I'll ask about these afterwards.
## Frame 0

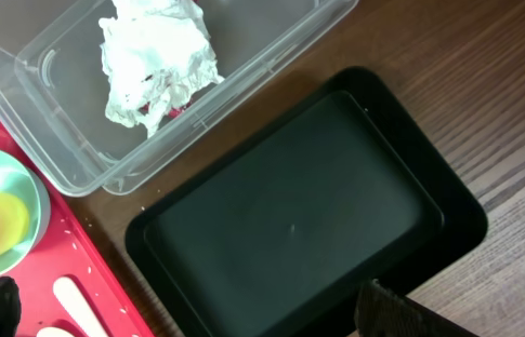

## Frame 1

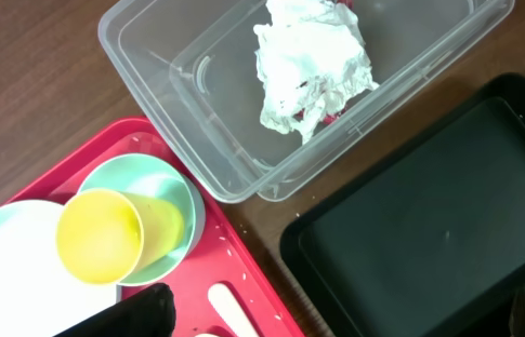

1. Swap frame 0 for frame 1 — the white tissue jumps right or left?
Right.
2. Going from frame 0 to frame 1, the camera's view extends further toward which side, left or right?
Left.
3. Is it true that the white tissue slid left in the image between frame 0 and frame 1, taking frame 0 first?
No.
